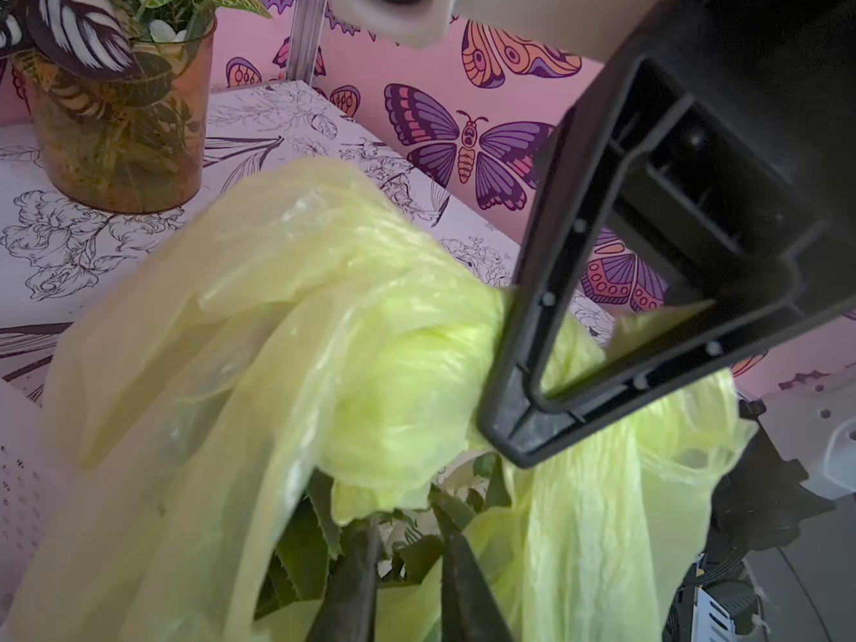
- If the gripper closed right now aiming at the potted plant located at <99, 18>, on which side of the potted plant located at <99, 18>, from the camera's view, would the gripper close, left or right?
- Right
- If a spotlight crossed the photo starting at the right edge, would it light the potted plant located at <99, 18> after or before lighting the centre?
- After
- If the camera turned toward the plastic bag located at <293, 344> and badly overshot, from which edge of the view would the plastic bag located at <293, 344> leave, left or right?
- Right
